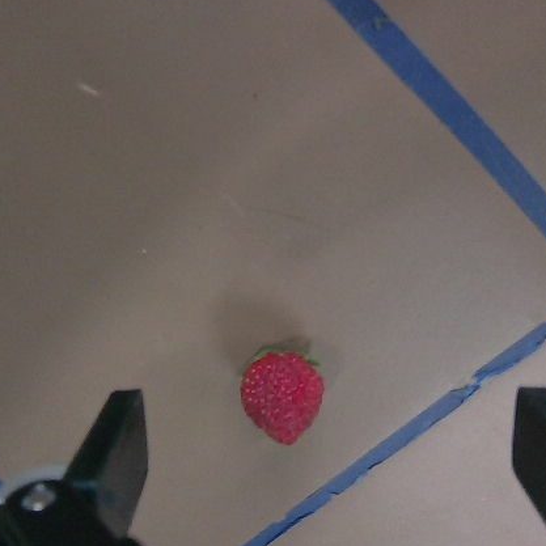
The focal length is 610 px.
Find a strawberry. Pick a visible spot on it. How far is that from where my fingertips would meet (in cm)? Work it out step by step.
Where the fingertips would meet: pixel (326, 404), depth ≈ 15.9 cm
Strawberry: pixel (282, 388), depth ≈ 21.8 cm
Forward = object depth - fingertip depth = 21.8 - 15.9 = 5.9 cm
Right of the fingertips ≈ -1.2 cm
Down from the fingertips ≈ 0.8 cm
Distance = √(forward² + right² + down²) = √(5.9² + (-1.2)² + 0.8²) = 6.1 cm
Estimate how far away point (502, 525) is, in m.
0.301
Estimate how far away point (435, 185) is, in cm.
21.0
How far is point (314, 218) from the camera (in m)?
0.212
